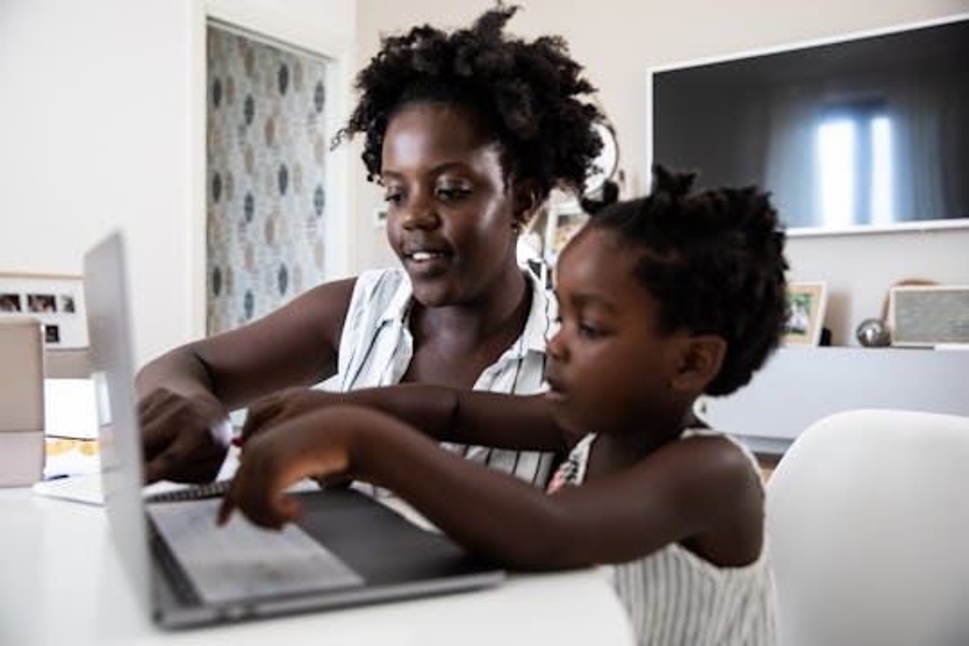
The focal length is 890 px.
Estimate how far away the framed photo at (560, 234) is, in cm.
387.3
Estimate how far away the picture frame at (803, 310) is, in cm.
327.7
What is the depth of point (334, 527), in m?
0.519
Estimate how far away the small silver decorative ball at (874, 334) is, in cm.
310.0
